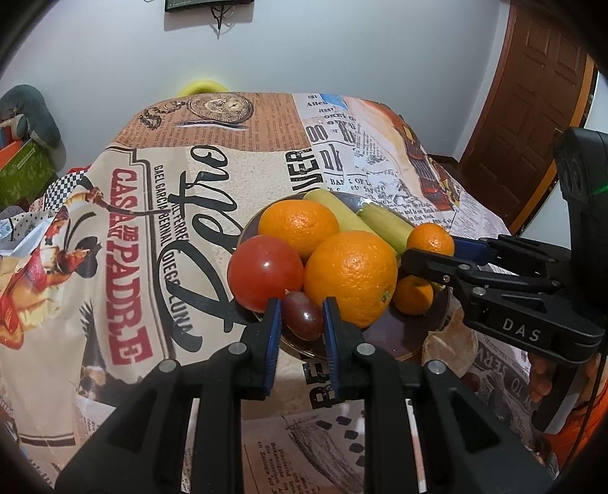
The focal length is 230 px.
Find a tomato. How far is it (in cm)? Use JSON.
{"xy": [265, 272], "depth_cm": 12.7}
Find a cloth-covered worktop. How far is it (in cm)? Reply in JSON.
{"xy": [152, 236], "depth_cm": 20.3}
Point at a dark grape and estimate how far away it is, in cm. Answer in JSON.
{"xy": [302, 314], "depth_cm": 11.3}
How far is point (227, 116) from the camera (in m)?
0.35
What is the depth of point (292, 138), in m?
0.36
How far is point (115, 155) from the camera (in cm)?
23.0
